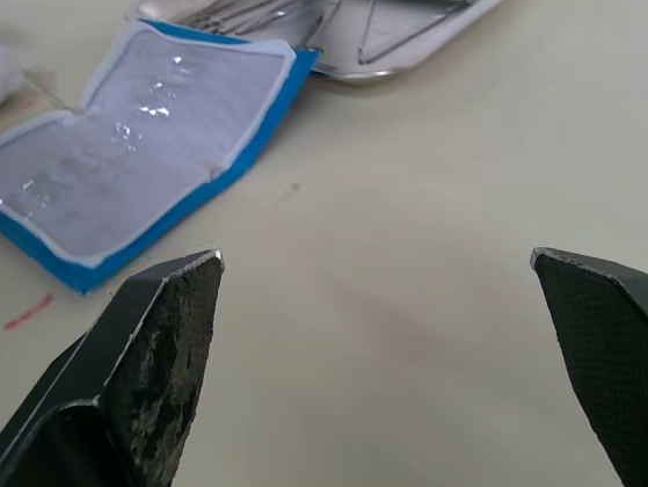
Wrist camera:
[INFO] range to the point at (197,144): 274 mm
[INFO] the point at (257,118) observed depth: 258 mm
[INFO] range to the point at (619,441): 71 mm
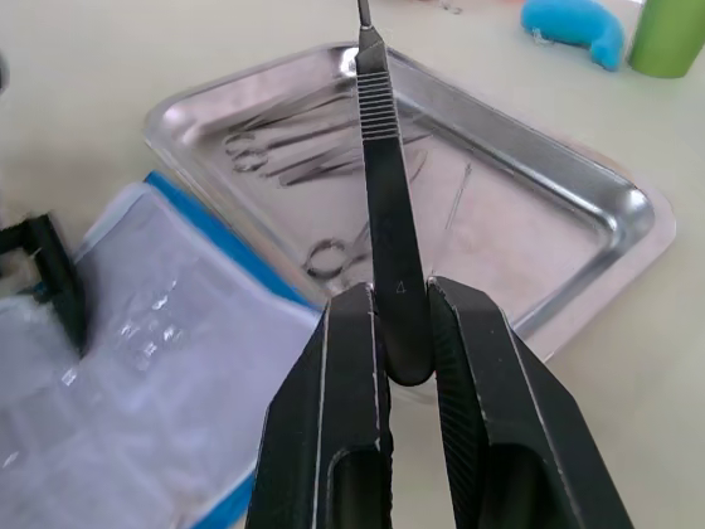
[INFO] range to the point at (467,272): 272 mm
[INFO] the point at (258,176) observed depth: 327 mm
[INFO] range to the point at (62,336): 237 mm
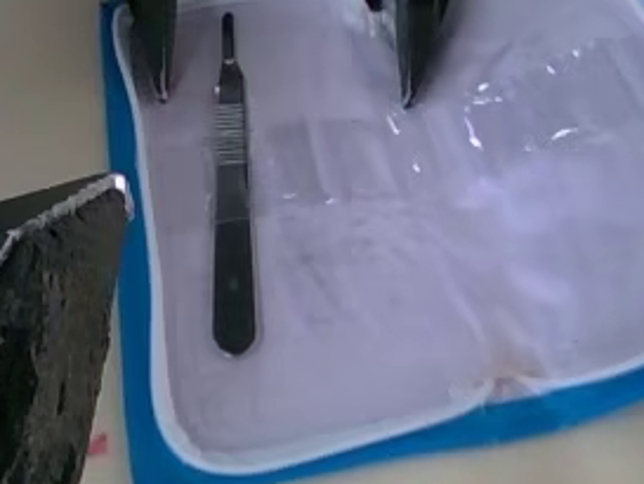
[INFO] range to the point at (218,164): 268 mm
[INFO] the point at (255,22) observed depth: 302 mm
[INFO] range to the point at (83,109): 285 mm
